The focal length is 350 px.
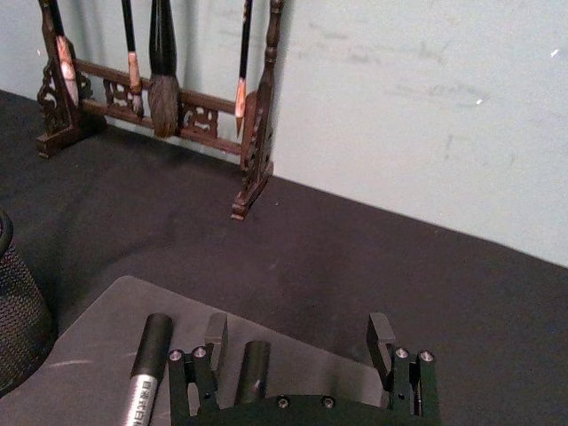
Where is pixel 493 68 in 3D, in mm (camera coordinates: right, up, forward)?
(189, 130, 310)

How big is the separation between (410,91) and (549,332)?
10.07 inches

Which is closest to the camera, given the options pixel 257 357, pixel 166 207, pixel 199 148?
pixel 257 357

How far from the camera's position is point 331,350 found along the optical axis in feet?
0.889

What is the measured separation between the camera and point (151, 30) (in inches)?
12.31

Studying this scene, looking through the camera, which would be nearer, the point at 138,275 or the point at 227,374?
the point at 227,374

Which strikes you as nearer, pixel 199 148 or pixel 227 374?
pixel 227 374

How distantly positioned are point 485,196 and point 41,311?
1.372ft

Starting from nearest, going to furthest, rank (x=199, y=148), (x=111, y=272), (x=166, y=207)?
(x=111, y=272), (x=166, y=207), (x=199, y=148)

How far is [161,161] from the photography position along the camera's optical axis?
44.4 centimetres

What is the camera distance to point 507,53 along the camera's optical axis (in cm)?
30.1

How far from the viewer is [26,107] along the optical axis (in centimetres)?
50.2

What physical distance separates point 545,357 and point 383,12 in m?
0.329

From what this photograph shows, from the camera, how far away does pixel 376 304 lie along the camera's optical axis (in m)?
0.311

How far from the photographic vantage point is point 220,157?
1.529 feet

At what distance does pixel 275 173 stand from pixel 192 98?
0.139 metres

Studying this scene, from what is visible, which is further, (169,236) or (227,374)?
(169,236)

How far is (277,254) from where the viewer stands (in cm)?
34.4

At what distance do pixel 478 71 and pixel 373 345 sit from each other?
28.4 cm

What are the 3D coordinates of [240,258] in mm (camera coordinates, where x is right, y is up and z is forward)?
(-39, -43, 333)

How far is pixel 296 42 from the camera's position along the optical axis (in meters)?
0.351

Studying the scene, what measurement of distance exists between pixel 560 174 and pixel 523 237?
80 mm

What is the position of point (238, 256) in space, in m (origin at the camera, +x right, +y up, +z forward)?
(-0.042, -0.042, 0.335)
